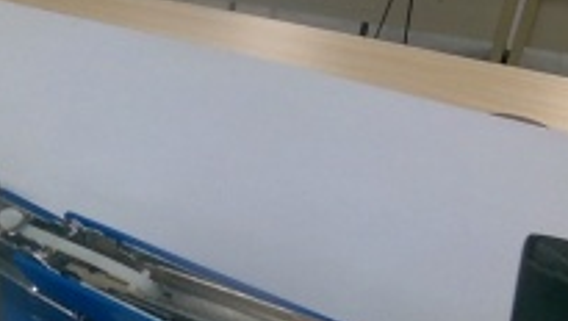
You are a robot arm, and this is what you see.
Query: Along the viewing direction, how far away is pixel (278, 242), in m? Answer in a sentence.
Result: That's 0.221 metres.
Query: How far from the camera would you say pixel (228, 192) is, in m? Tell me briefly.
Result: 0.245 metres.
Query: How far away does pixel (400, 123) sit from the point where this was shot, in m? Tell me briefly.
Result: Around 0.292 metres.
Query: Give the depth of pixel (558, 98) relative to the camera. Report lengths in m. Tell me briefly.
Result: Maybe 0.362 metres.
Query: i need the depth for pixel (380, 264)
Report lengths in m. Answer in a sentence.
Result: Its depth is about 0.215 metres.
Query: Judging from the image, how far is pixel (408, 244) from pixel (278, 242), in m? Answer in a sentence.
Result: It comes to 0.047 metres.
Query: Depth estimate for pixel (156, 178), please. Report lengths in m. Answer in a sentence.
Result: It's about 0.251 metres away.
